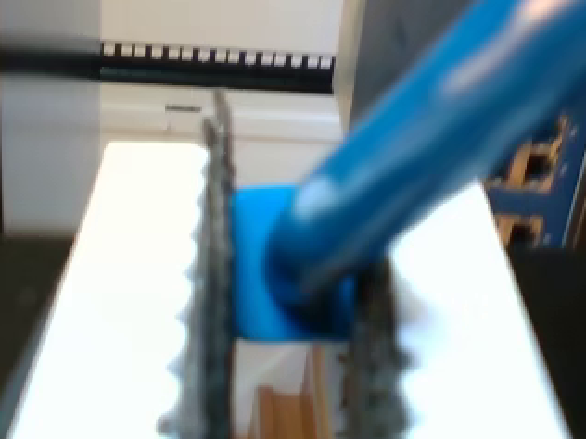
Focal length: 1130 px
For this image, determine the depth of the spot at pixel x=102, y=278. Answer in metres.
Estimated at 0.090m.

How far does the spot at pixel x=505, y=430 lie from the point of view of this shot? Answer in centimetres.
I'd estimate 7.4cm.

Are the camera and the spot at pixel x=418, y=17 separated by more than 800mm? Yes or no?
no

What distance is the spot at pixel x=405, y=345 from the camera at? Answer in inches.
3.2in.

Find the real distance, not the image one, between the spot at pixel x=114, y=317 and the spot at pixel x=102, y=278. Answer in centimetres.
That's roughly 0.6cm.

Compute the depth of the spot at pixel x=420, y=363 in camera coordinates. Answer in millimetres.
Approximately 80mm.

